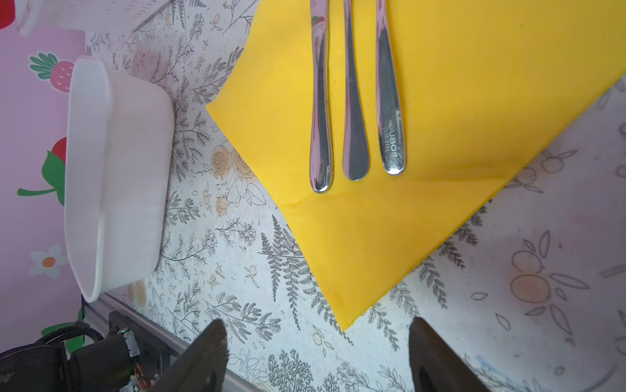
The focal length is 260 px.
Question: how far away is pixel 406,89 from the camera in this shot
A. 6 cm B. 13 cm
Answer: B

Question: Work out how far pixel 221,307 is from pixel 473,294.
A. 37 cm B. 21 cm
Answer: B

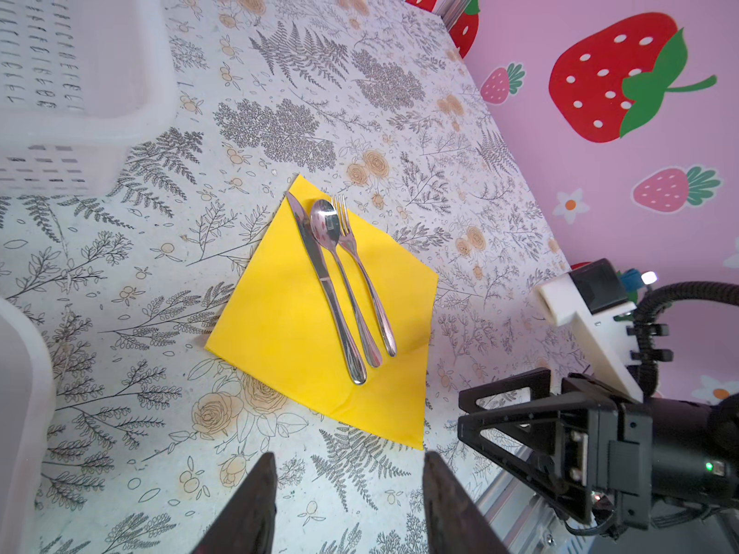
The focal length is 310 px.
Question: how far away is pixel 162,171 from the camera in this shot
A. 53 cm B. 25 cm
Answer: B

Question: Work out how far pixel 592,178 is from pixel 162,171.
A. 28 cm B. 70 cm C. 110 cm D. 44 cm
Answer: B

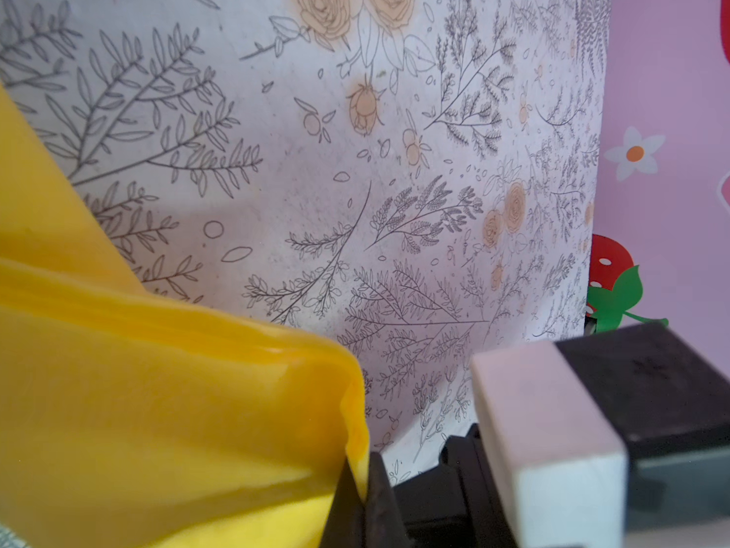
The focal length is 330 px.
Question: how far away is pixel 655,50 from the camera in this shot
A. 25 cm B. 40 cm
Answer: B

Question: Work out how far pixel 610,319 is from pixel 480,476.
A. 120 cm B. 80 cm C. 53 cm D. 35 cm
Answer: C

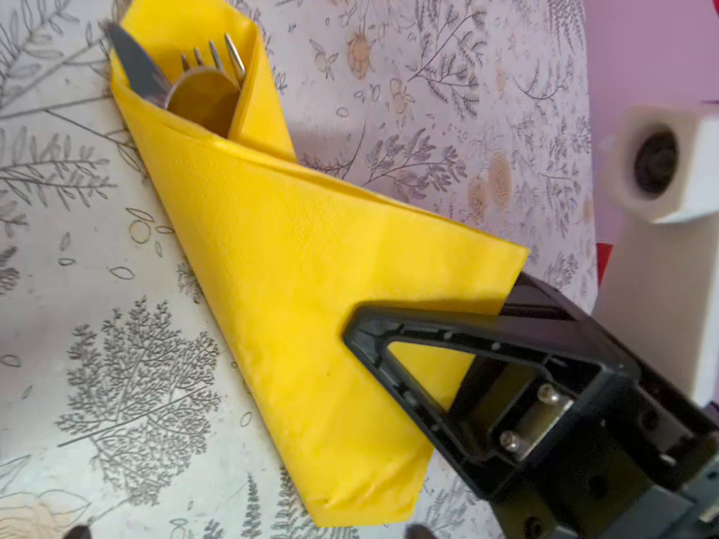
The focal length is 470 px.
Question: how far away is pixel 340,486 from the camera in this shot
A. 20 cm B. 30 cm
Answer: A

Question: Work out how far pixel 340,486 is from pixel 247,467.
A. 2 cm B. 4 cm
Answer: B

